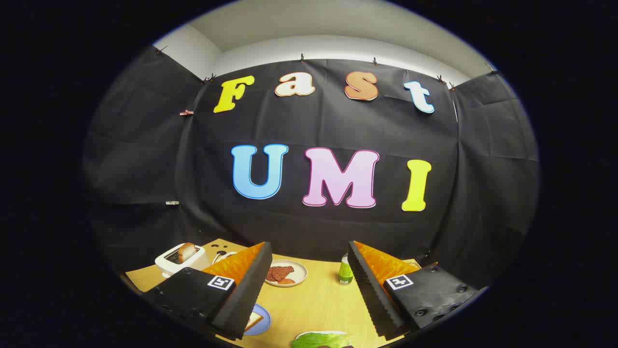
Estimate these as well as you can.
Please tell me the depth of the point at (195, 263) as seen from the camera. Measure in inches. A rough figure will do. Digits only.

12

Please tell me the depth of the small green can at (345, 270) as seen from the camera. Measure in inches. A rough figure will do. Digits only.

18

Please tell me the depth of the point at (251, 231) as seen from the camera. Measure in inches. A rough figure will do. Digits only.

32

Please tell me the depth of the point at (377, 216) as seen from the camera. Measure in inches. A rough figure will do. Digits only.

28

